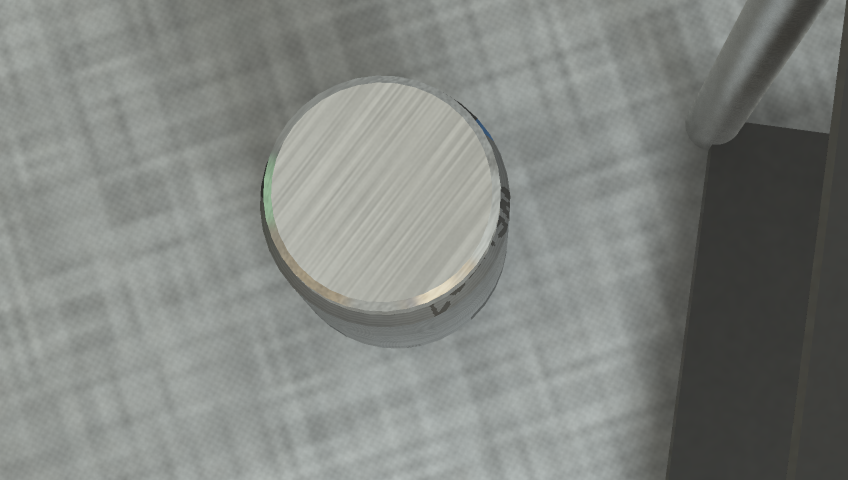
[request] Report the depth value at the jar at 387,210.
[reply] 22.6 inches
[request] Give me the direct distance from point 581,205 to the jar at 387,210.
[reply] 4.7 inches
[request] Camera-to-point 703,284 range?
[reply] 26.3 inches
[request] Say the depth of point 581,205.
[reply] 26.9 inches
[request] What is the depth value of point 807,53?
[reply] 27.0 inches
